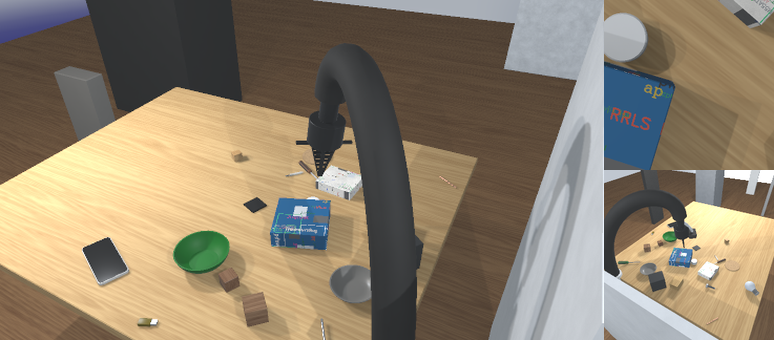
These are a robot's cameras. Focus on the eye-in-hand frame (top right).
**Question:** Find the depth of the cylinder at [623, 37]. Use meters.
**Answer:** Depth: 0.213 m.

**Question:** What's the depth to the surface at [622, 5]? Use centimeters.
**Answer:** That's 23.1 cm.

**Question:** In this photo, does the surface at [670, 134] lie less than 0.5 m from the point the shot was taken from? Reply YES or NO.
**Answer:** YES.

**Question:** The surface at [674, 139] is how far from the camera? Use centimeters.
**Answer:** It's roughly 24.7 cm from the lens.

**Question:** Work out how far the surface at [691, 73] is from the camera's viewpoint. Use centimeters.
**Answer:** About 24.3 cm.

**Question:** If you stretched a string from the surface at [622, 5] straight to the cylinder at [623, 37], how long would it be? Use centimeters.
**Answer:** 3.6 cm or so.

